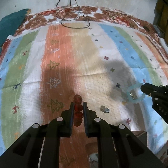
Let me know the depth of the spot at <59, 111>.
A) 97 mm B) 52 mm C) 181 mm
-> C) 181 mm
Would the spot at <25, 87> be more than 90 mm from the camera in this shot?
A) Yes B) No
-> A) Yes
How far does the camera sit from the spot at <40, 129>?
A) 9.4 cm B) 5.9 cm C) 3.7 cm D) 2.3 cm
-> B) 5.9 cm
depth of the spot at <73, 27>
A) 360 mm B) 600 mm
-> A) 360 mm
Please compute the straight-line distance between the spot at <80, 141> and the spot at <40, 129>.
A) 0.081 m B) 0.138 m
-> B) 0.138 m
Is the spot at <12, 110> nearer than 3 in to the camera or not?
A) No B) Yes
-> A) No
